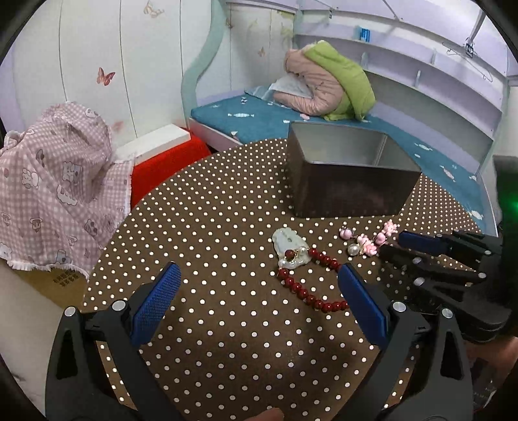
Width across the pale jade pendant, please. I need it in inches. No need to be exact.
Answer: ~1 in
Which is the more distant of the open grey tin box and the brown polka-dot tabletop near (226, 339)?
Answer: The open grey tin box
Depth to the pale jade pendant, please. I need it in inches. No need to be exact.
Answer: ~7 in
